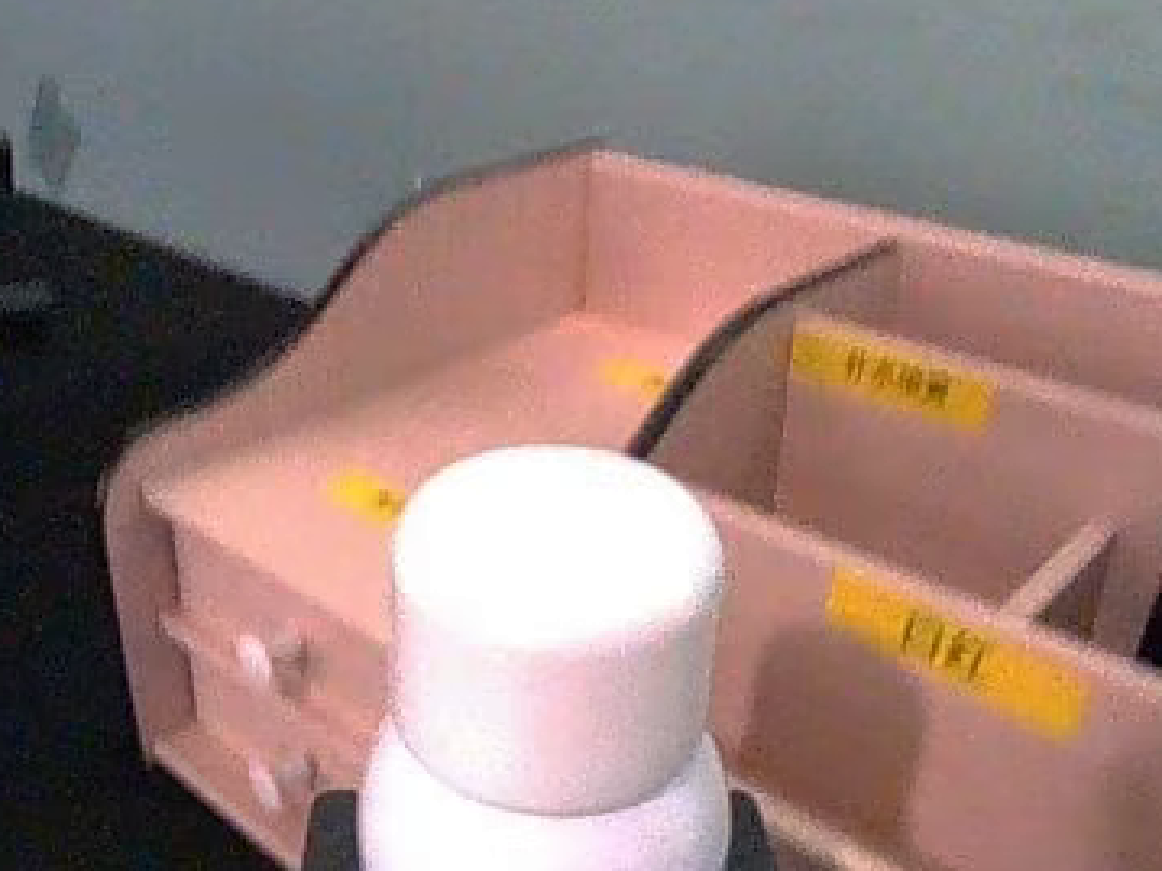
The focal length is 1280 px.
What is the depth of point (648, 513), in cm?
12.5
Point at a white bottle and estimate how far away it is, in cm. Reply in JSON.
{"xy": [542, 794], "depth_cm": 12.2}
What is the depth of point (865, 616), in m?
0.248
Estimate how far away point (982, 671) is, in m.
0.234
